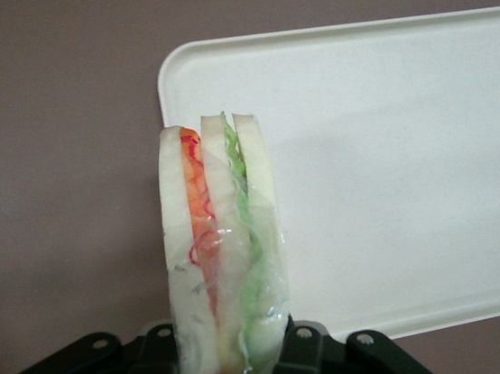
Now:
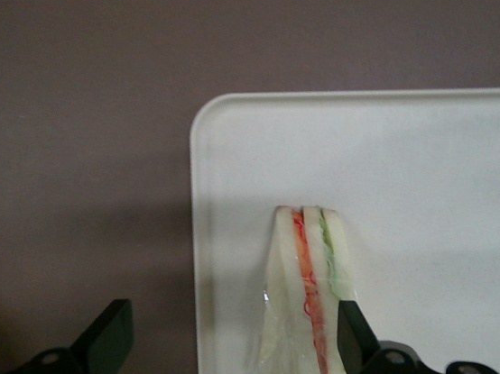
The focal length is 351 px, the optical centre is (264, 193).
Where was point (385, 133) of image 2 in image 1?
[337, 67]
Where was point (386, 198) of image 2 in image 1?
[347, 125]
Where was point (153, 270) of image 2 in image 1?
[137, 230]
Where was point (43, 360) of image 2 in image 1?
on the gripper
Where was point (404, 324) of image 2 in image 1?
[382, 238]
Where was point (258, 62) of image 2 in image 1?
[213, 13]
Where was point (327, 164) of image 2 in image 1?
[290, 100]
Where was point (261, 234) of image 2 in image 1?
hidden
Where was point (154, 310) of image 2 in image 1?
[143, 271]
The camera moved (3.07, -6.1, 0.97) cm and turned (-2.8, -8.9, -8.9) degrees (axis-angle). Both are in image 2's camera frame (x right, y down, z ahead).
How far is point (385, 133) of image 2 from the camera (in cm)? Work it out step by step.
Match in image 1: (337, 67)
Lens distortion: small
With the camera's turn undone = (337, 67) rotated by (2.8, 8.9, 8.9) degrees = (420, 58)
Parallax in y = 58 - 133 = -75 px
Pixels from centre = 58 - 193 = -135 px
Depth = (focal length × move down - pixels from centre × move ahead) / parallax = (351 × (-6.1) - (-135) × 0.97) / (-75) = (-2141.1 - (-130.95)) / (-75) = -2010.15 / (-75) = 26.8 cm
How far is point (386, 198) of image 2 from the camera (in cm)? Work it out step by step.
Match in image 1: (347, 125)
Lens distortion: small
With the camera's turn undone = (347, 125) rotated by (2.8, 8.9, 8.9) degrees = (420, 122)
Parallax in y = 122 - 198 = -76 px
Pixels from centre = 122 - 193 = -71 px
Depth = (focal length × move down - pixels from centre × move ahead) / parallax = (351 × (-6.1) - (-71) × 0.97) / (-76) = (-2141.1 - (-68.87)) / (-76) = -2072.23 / (-76) = 27.3 cm
